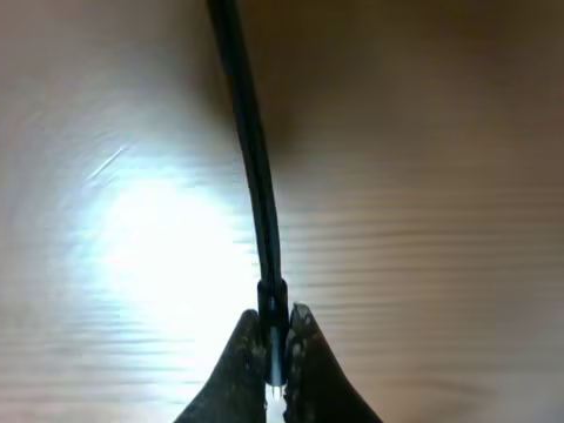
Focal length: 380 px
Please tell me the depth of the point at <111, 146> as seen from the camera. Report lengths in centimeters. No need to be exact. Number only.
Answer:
11
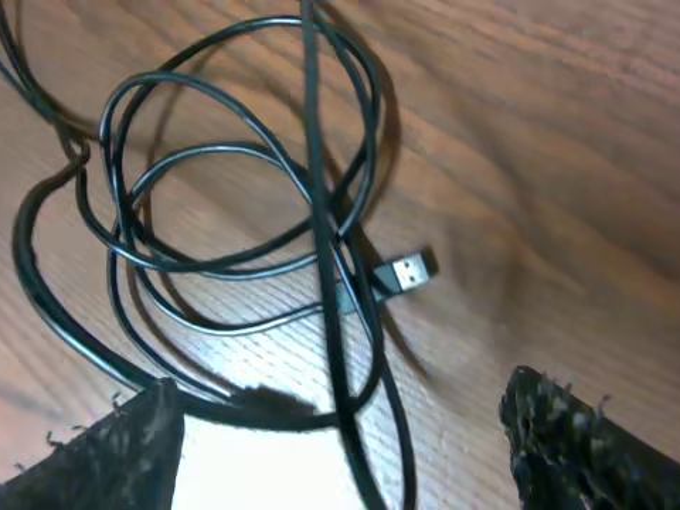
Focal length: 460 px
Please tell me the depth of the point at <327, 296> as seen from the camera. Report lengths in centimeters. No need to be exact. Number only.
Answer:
20
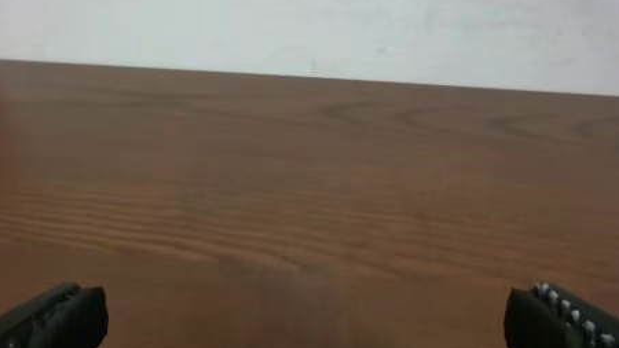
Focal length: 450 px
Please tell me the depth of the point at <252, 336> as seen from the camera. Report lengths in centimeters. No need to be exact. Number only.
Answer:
28
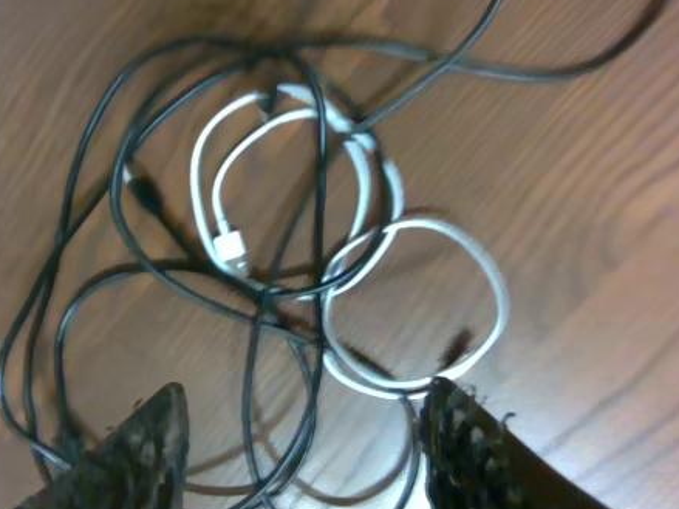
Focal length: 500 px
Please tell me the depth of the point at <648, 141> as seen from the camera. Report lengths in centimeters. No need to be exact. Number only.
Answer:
29
